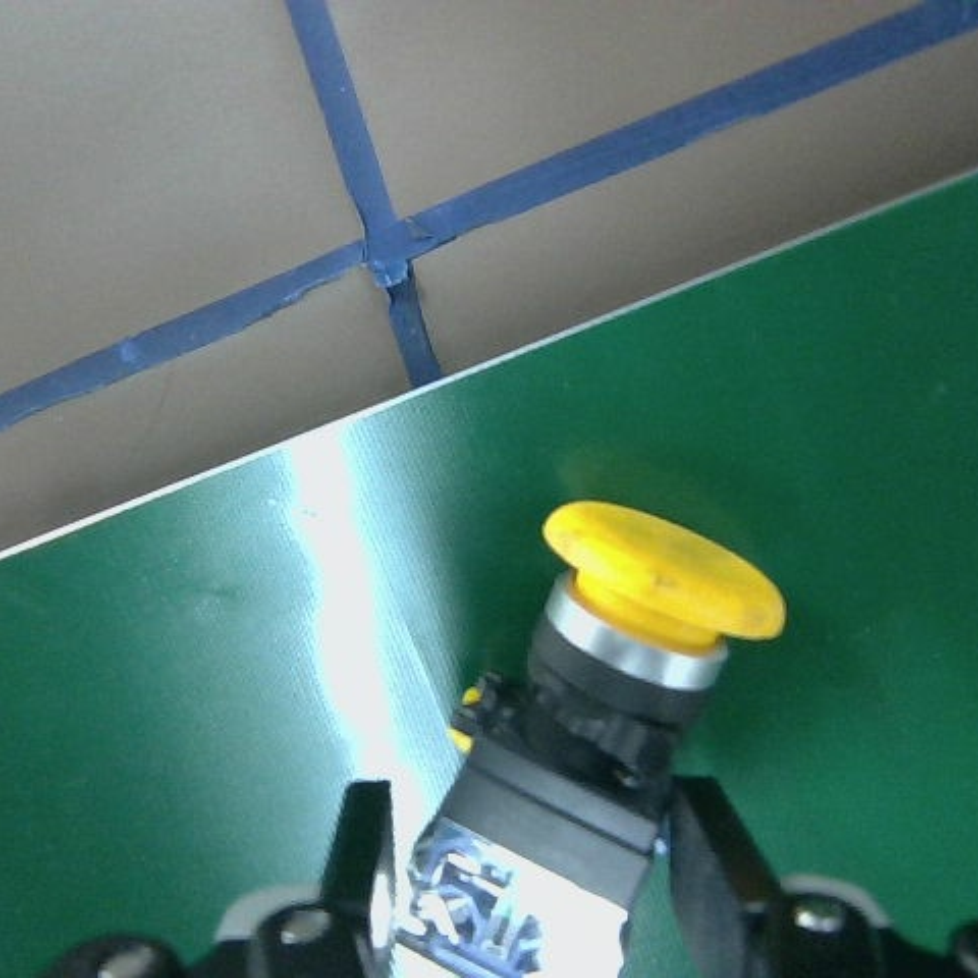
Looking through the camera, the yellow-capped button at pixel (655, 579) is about 14.8 centimeters away.
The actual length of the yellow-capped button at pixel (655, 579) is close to 4.1 centimeters.
